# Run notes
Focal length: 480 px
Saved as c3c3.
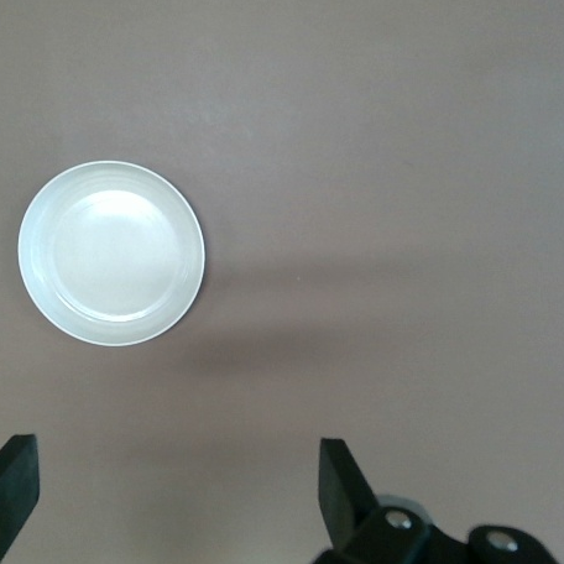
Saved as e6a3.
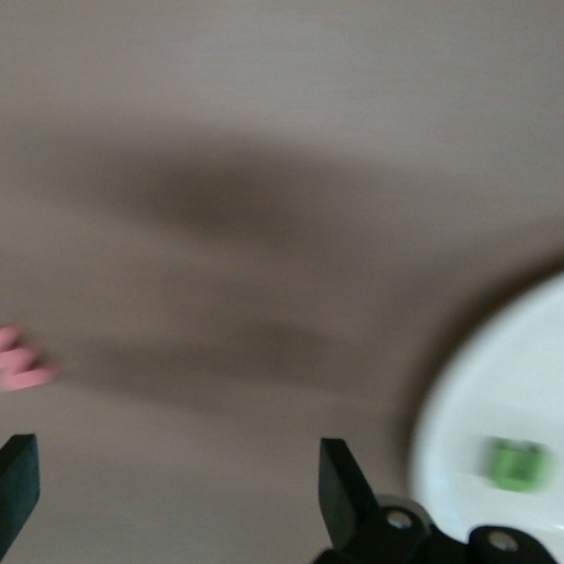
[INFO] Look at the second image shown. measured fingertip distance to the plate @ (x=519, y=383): 15.7 centimeters
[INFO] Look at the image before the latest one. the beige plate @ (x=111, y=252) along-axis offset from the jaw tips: 37.2 centimeters
